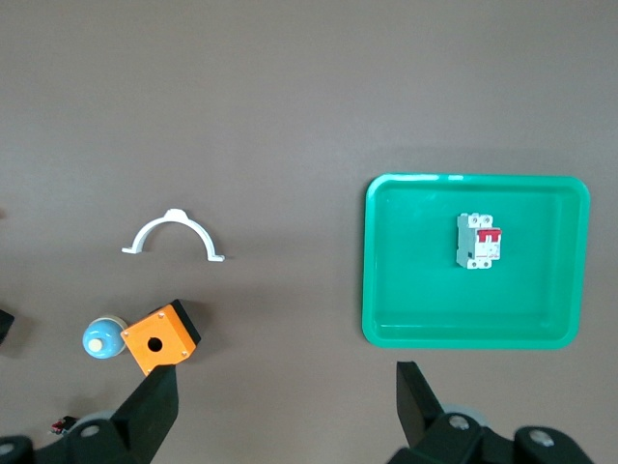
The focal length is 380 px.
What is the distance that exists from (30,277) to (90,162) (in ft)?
0.676

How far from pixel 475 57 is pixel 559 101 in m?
0.144

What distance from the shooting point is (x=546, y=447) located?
0.091 metres

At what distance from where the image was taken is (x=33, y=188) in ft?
1.857

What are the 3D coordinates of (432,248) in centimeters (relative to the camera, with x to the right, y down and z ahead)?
(18.8, 2.4, 58.0)

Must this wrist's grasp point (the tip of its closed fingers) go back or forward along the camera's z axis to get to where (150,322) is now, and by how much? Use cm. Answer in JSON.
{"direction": "forward", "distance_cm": 36.0}

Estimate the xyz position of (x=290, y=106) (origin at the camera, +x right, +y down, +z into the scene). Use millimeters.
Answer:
(-32, -189, 556)

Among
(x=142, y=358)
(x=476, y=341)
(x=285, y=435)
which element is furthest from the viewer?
(x=285, y=435)

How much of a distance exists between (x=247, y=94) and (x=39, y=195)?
1.166 ft

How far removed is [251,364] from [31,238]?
1.296ft

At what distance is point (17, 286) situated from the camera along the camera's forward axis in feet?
1.906

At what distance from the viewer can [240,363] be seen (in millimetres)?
597

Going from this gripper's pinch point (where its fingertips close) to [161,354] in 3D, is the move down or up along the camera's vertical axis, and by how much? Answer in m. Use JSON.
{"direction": "down", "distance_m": 0.112}

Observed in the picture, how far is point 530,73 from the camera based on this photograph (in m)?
0.553

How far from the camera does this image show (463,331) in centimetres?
58.3

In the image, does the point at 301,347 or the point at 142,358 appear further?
the point at 301,347

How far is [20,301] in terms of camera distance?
58.3 cm

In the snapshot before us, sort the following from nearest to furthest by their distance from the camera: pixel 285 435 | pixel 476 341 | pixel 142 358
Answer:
1. pixel 142 358
2. pixel 476 341
3. pixel 285 435

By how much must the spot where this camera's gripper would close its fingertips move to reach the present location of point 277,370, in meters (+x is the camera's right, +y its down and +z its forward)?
(-0.043, 0.160, 0.435)

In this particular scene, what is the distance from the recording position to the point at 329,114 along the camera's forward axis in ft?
1.831

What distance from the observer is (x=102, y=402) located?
602mm

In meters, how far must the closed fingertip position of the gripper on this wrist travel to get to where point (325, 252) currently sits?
0.418

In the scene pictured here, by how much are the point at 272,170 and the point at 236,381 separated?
341mm

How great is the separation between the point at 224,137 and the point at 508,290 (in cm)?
50.0

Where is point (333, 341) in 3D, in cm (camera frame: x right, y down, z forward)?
(3.5, 17.2, 59.4)

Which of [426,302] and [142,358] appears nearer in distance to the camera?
[142,358]

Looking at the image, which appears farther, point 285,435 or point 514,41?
point 285,435
